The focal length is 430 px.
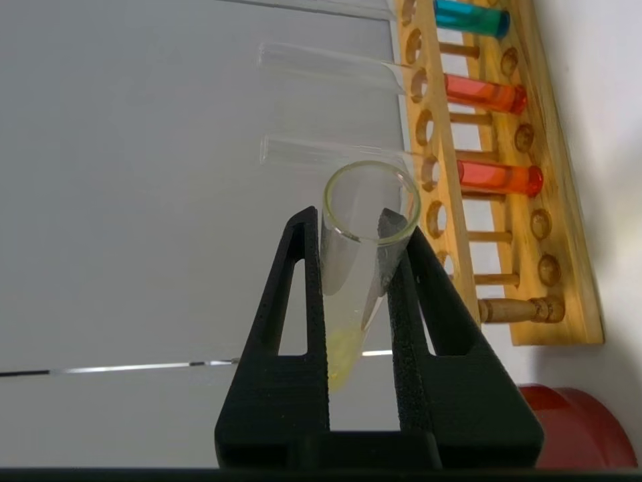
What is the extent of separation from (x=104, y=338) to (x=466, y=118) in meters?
0.351

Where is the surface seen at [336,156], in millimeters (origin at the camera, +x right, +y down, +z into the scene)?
(17, -93, 474)

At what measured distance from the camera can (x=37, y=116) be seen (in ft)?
1.320

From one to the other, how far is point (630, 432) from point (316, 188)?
325mm

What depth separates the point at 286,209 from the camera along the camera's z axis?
445 mm

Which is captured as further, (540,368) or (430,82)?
(540,368)

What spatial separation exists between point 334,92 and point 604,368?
375 mm

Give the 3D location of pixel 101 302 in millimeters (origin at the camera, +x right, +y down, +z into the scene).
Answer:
(-198, 56, 383)

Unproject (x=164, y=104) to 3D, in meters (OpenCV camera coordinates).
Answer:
(-0.160, -0.140, 0.437)

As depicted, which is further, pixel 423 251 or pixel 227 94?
pixel 227 94

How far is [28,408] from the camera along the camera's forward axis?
35.1cm

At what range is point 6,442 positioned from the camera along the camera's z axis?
0.341 m

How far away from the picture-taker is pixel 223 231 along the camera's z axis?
16.71 inches

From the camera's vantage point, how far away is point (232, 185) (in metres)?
0.437

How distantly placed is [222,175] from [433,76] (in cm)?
24.7

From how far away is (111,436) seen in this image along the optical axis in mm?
362

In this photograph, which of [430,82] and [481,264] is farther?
[481,264]

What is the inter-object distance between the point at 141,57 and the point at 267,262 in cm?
25.1

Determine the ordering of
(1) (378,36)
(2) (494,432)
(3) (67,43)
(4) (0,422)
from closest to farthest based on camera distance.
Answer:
(2) (494,432), (4) (0,422), (3) (67,43), (1) (378,36)

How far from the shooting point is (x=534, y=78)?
27.5 cm

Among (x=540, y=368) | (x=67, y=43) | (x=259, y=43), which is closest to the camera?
(x=540, y=368)

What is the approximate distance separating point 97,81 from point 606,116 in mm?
434

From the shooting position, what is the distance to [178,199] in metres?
0.420
